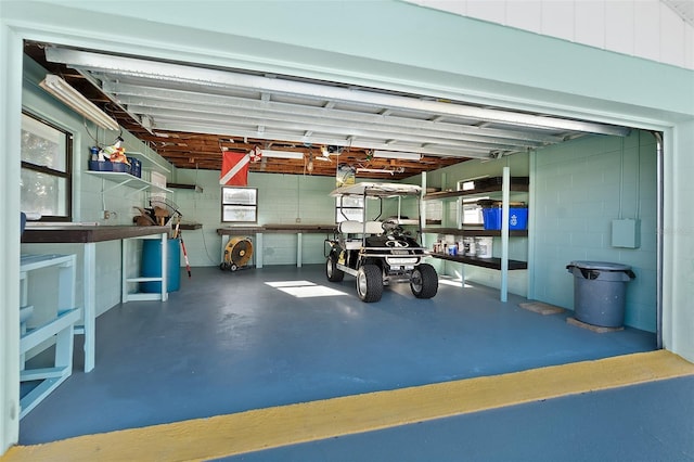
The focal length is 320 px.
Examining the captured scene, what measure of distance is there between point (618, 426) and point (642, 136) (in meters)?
3.66

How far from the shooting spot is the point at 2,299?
5.60 feet

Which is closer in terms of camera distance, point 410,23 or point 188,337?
point 410,23

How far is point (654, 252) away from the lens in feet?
12.7

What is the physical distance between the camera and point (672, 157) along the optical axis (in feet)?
10.5

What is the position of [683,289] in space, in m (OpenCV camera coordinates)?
(3.25, 0.56, 3.13)

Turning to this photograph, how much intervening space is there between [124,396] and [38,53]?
2.91 m

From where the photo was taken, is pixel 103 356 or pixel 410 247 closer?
pixel 103 356

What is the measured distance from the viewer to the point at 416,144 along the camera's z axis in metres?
5.71

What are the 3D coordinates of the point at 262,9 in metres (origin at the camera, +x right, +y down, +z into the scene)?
(-0.48, -1.26, 1.84)

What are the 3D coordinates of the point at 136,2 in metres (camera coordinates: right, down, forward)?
(-1.08, -1.17, 1.66)

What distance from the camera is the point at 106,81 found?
10.8 ft

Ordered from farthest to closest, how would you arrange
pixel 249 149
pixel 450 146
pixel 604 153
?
pixel 249 149 > pixel 450 146 > pixel 604 153

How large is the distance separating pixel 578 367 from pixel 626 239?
2.18 m

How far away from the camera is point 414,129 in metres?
4.64

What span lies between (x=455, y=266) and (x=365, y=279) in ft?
11.8

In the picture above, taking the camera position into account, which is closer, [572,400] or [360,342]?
[572,400]

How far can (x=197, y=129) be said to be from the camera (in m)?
4.72

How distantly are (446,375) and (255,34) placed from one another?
2.84m

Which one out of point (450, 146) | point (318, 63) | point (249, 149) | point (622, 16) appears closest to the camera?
point (318, 63)

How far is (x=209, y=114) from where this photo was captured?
13.7ft

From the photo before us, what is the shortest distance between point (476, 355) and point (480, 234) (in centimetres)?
328

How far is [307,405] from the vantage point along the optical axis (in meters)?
2.23
